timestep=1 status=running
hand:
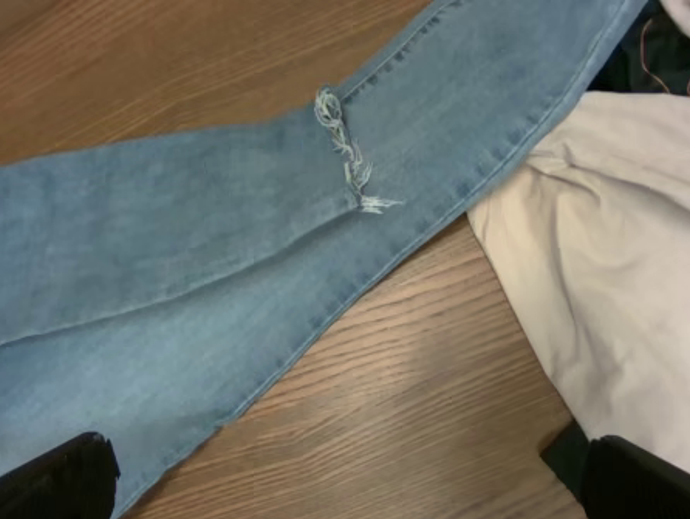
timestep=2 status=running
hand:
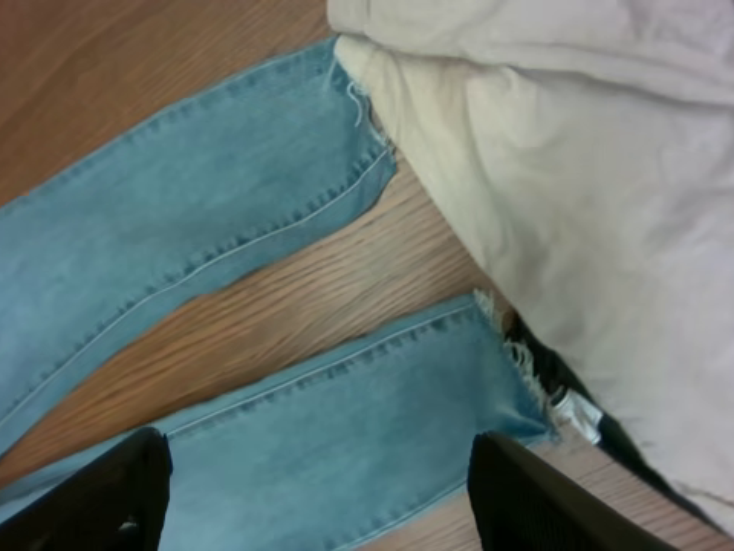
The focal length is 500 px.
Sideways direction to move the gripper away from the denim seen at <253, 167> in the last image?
right
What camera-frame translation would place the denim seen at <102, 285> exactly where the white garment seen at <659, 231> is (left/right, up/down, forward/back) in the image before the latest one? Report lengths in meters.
right by 0.408, up by 0.037, back by 0.087
